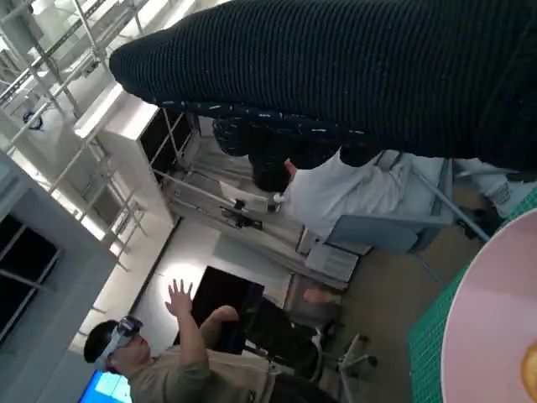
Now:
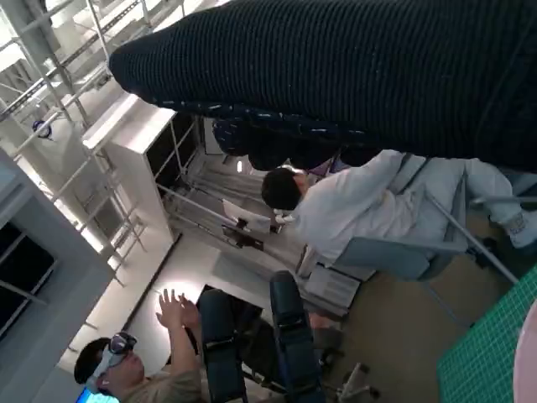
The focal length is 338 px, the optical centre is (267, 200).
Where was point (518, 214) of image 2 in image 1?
[504, 185]
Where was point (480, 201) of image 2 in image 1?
[467, 174]
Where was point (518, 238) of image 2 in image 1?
[503, 209]
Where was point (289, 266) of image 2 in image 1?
[288, 244]
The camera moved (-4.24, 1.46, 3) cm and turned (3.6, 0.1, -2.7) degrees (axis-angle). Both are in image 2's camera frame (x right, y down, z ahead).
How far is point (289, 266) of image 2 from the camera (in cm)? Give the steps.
Same point in image 1: (288, 244)
Lens distortion: small
Corrected for the turn = (288, 244) rotated by (-3.6, -0.1, 2.7) degrees = (285, 267)
Parallax in x = 285 − 289 = -4 px, too small to triangulate
Depth ≈ 462.1 cm
